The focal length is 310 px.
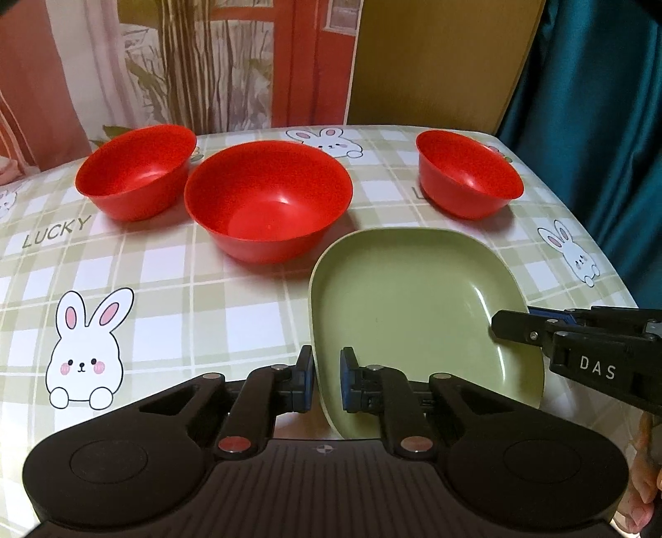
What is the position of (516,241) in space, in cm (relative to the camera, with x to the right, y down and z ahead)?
(19.2, -3.6, 26.7)

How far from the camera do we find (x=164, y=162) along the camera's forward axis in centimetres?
24.9

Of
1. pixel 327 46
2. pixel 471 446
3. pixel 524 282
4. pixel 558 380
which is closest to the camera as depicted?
pixel 471 446

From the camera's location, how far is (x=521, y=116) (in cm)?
41.2

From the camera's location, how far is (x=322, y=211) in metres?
0.227

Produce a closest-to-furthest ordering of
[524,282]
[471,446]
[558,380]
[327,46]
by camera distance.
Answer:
[471,446] < [558,380] < [524,282] < [327,46]

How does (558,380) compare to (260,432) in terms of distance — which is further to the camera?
(558,380)

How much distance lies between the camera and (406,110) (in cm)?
41.2

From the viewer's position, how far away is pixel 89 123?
28.5cm

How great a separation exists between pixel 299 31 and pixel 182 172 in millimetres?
232

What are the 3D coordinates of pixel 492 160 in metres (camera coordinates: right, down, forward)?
(0.170, -0.120, 0.266)

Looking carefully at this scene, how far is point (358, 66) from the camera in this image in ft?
1.119

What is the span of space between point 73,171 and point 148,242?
20.6 centimetres

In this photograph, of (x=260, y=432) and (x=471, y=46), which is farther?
(x=471, y=46)

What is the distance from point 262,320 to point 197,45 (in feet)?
1.065

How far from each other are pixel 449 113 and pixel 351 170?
0.879ft

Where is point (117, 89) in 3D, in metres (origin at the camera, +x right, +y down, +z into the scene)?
(-0.262, -0.236, 0.265)

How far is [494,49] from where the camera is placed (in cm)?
32.0

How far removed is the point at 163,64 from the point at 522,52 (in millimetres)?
527

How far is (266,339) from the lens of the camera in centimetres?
17.9

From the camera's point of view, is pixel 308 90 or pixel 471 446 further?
pixel 308 90

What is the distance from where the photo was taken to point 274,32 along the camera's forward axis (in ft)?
0.888

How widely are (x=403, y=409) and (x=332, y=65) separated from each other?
15.32 inches
